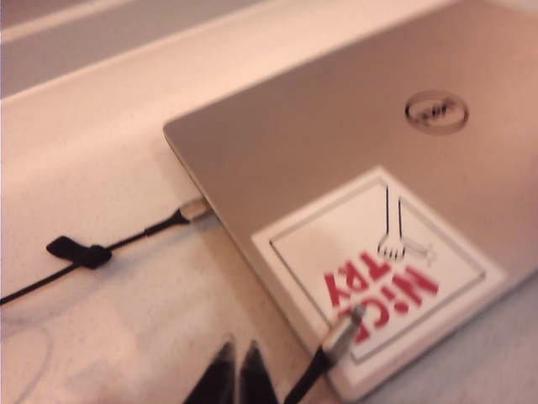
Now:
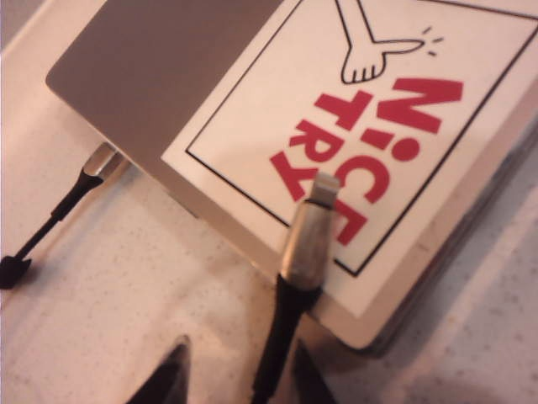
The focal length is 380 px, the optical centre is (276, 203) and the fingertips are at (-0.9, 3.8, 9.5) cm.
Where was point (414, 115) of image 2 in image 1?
[410, 291]
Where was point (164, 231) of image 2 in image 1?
[222, 276]
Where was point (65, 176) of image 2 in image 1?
[149, 199]
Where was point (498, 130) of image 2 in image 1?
[446, 319]
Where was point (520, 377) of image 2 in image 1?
out of view
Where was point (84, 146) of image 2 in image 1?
[170, 183]
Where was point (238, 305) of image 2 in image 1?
[264, 347]
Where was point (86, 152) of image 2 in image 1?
[171, 190]
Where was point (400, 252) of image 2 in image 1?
[383, 360]
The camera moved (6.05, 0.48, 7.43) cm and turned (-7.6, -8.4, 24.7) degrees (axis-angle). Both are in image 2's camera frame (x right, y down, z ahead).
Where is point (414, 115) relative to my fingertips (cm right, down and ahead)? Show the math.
In image 1: (410, 291)
Lens distortion: small
With the camera's turn undone = (410, 291) rotated by (7.6, 8.4, -24.7) degrees = (489, 165)
Shift in x = 489 − 414 = 75 px
Pixels from centre = 489 − 276 = 213 px
Depth = (focal length × move right − pixels from centre × move ahead) ÷ shift = (380 × 6.05 − 213 × 7.43) ÷ 75 = (2299 − 1582.59) ÷ 75 = 716.41 ÷ 75 = 9.6 cm
Right of the camera = (x − centre x) × depth ÷ focal length = (414 − 276) × 9.6 ÷ 380 = 3.5 cm
Down from the camera = (y − centre y) × depth ÷ focal length = (115 − 203) × 9.6 ÷ 380 = -2.2 cm
From the fingertips = (right, down, depth) − fingertips = (3.5, -2.2, 9.6) − (-0.9, 3.8, 9.5) = (4.4, -6.0, 0.1) cm
Would closing now pinch that exact spot? no
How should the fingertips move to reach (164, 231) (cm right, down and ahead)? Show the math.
In image 1: (222, 276)
Lens distortion: small
With the camera's turn undone = (222, 276) rotated by (7.6, 8.4, -24.7) degrees = (301, 230)
Shift in x = 301 − 164 = 137 px
Pixels from centre = 301 − 276 = 25 px
Depth = (focal length × move right − pixels from centre × move ahead) ÷ shift = (380 × 6.05 − 25 × 7.43) ÷ 137 = (2299 − 185.75) ÷ 137 = 2113.25 ÷ 137 = 15.4 cm
Right of the camera = (x − centre x) × depth ÷ focal length = (164 − 276) × 15.4 ÷ 380 = -4.5 cm
Down from the camera = (y − centre y) × depth ÷ focal length = (231 − 203) × 15.4 ÷ 380 = 1.1 cm
From the fingertips = (right, down, depth) − fingertips = (-4.5, 1.1, 15.4) − (-0.9, 3.8, 9.5) = (-3.6, -2.7, 5.9) cm
Would closing now pinch that exact spot? no
